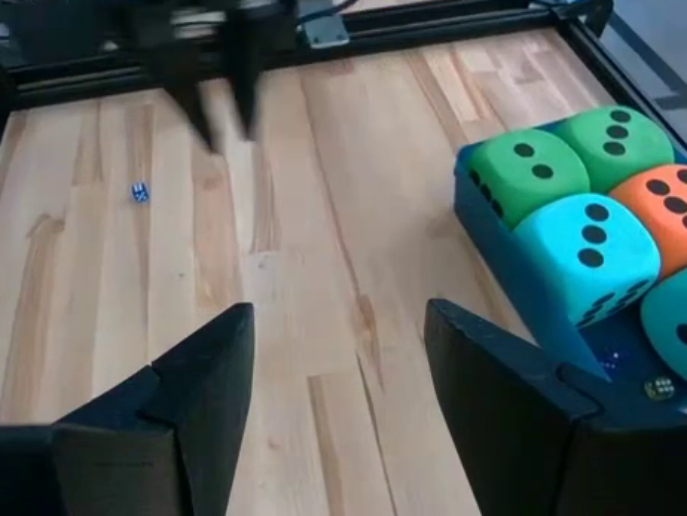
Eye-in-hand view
Horizontal alignment with the blue tray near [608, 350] requires moving which way, left or right? Answer in JSON.
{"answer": "right"}

Horizontal alignment with the teal die near [585, 240] requires moving which way, left or right? Answer in JSON.
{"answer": "right"}

What's the approach-axis offset to the teal die near [585, 240] from the fingertips (cm)? Answer in JSON.
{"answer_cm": 23.6}

